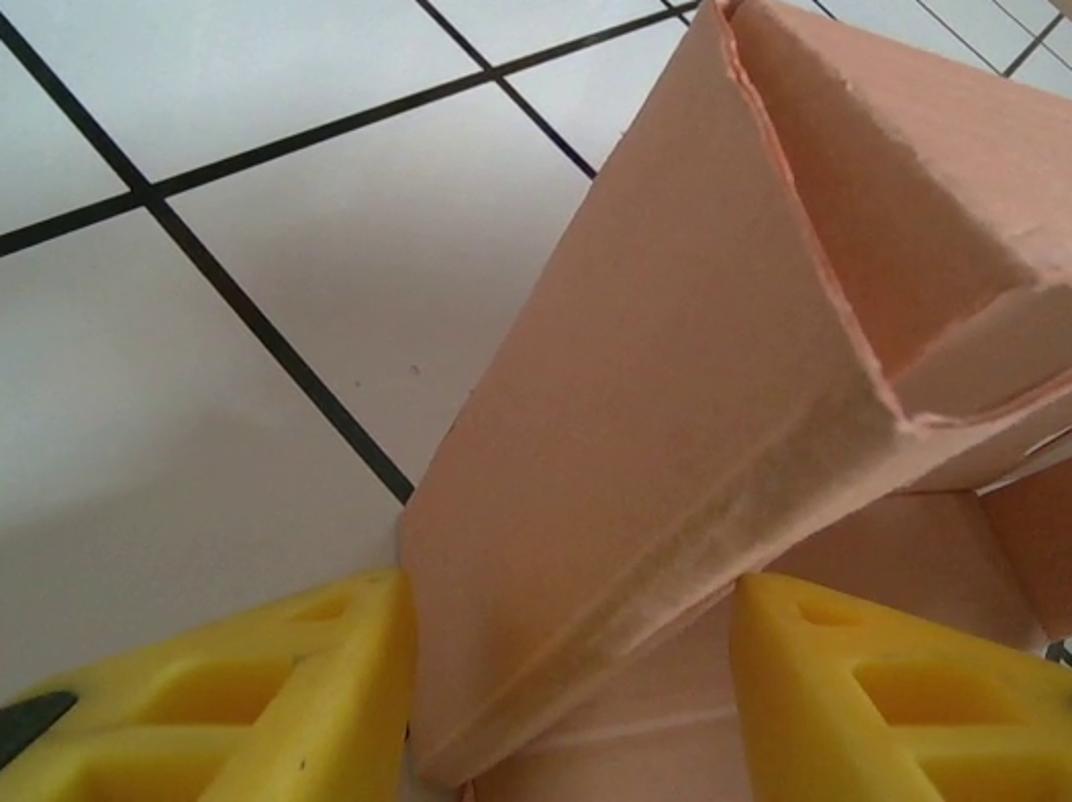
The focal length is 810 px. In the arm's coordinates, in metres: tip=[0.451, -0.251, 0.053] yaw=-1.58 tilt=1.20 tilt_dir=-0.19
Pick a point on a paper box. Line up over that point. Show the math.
Paper box: at (729, 333)
Going straight down, the gripper lands at: (573, 610)
Error right in the picture ≈ -0.008 m (as if seen from straight overhead; perspective puts the point's pixel right of the landing spot)
Error up in the picture ≈ 0.006 m
Picture right, in the arm's axes = (cos(yaw), sin(yaw)) = (cos(-1.58), sin(-1.58)) = (-0.009, -1.000)
Picture up, in the arm's axes = (-sin(yaw), cos(yaw)) = (1.000, -0.009)
Move = error right × picture right + error up × picture up = -0.008 × (-0.009, -1.000) + 0.006 × (1.000, -0.009) = (0.006, 0.008) m
Target = tip + move = (0.451, -0.251) + (0.006, 0.008) = (0.457, -0.243) m
Length of the move = √(0.006² + 0.008²) = 0.010 m
Already lined up (within 0.02 m)? 0.010 < 0.02, so yes
